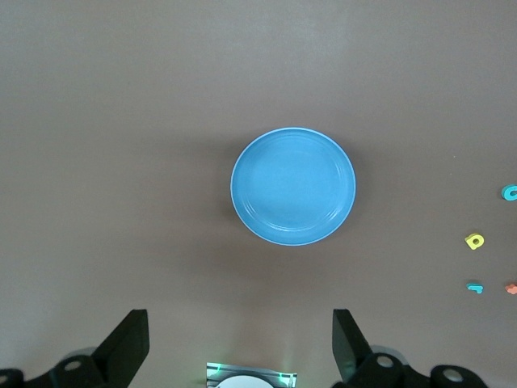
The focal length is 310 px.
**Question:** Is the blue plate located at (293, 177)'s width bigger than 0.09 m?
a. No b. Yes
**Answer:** b

